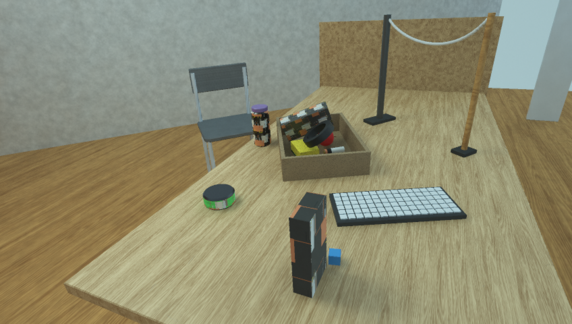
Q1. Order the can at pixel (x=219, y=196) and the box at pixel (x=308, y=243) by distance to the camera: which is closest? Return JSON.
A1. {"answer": "box"}

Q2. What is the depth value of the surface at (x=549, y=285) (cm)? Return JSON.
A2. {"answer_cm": 57.8}

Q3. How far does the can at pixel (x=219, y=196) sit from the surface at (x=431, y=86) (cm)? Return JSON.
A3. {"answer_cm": 142.1}

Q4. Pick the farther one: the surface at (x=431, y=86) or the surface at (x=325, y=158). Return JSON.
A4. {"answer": "surface at (x=431, y=86)"}

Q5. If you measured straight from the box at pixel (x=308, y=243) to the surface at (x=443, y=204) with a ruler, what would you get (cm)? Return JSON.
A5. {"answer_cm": 43.5}

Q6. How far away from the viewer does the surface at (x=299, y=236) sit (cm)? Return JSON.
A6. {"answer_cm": 52.9}

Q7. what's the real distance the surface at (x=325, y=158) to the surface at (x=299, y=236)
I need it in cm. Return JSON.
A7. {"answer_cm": 44.1}

